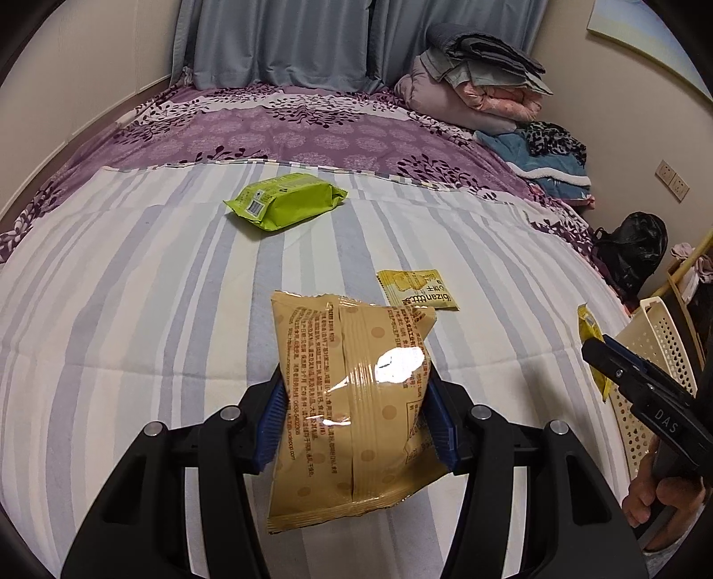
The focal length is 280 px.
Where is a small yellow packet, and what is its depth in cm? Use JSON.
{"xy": [419, 292], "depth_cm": 25.1}
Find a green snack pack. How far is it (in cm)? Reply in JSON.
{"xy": [285, 203], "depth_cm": 29.5}
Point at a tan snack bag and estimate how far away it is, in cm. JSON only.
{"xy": [352, 401], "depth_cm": 8.8}
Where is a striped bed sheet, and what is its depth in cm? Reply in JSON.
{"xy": [134, 290], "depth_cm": 20.6}
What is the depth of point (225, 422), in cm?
6.8
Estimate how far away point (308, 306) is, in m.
0.116
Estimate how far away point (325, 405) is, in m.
0.087
